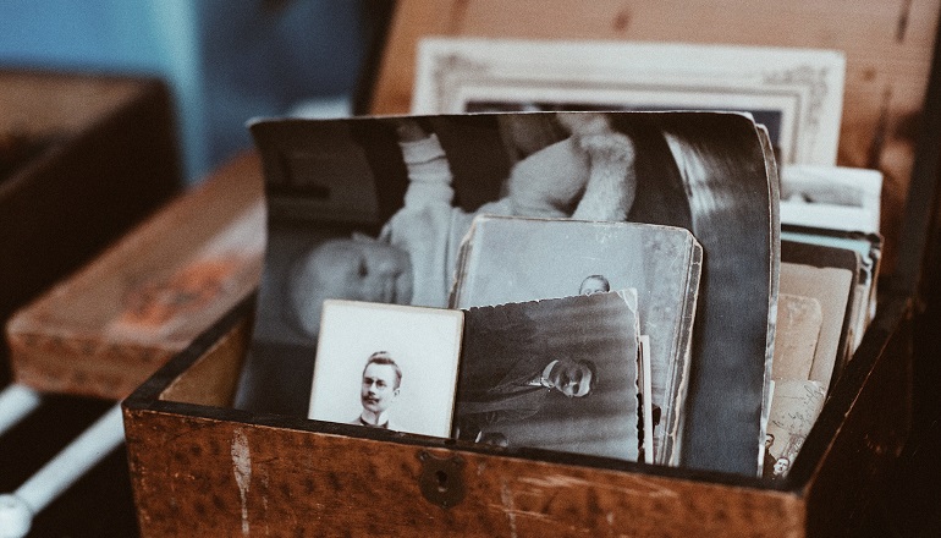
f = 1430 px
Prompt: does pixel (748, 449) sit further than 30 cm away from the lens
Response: Yep.

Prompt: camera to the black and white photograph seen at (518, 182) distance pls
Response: Approx. 62 cm.

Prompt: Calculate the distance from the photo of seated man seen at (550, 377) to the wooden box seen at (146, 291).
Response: Approx. 30 cm.

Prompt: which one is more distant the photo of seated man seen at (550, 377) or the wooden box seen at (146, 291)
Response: The wooden box.

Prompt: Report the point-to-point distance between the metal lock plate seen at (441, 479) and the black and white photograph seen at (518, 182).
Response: Approx. 15 cm.

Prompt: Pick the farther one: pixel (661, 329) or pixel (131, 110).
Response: Pixel (131, 110).

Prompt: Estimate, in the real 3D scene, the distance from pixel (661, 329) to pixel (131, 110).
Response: Approx. 50 cm.

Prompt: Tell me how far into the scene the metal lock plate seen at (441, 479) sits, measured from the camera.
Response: Approx. 53 cm.

